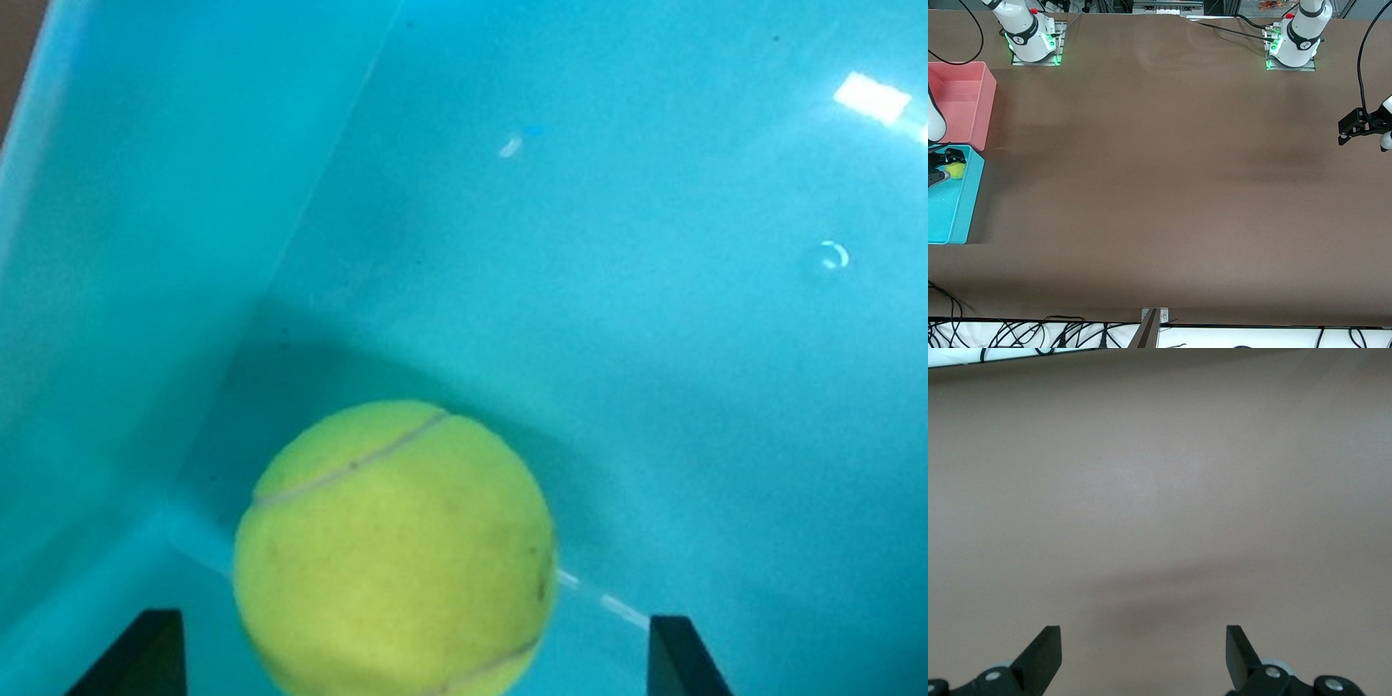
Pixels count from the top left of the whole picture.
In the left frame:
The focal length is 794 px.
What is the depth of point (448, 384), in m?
0.188
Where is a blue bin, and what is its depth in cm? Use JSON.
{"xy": [737, 160], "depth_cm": 16.8}
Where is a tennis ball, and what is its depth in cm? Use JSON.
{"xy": [395, 563], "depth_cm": 14.2}
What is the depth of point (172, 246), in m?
0.127
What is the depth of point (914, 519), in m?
0.190
